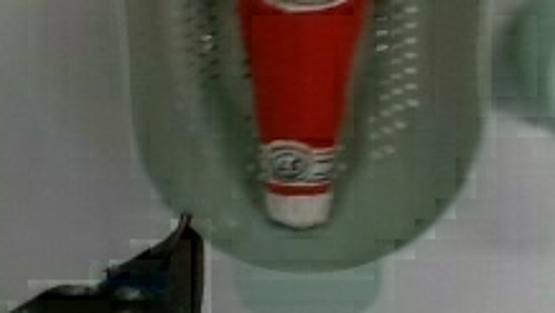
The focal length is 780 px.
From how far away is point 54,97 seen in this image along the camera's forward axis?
1.289ft

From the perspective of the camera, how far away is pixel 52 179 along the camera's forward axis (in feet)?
1.304

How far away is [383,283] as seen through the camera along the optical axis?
1.329ft

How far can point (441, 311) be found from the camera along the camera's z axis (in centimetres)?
40.4

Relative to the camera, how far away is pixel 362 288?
0.405 meters

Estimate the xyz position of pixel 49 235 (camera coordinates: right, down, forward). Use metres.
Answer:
(-0.116, 0.040, 0.397)

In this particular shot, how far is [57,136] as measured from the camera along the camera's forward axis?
1.299ft

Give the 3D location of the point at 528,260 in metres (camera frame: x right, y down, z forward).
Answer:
(0.125, 0.052, 0.406)

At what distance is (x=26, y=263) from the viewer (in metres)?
0.396

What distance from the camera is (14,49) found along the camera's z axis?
15.23 inches

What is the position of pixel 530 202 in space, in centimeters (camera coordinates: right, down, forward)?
(12.7, 2.3, 40.5)

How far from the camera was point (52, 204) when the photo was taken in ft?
1.303
